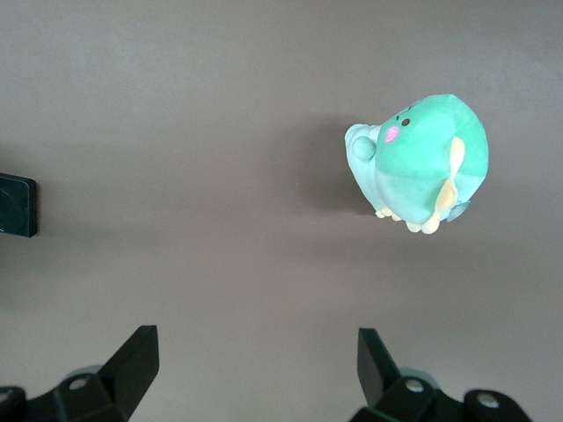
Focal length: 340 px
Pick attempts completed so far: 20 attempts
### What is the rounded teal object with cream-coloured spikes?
A plush toy

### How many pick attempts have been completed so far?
20 pick attempts have been completed so far.

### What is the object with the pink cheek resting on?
A plain grey surface

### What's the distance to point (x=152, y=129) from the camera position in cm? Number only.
46.1

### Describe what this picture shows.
A teal plush toy with a pink cheek lies on a plain grey surface, with a dark object at the left edge and two black gripper fingers at the bottom.

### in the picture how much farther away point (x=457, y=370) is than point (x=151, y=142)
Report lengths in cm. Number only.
10.6

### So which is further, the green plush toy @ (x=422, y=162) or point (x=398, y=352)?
point (x=398, y=352)

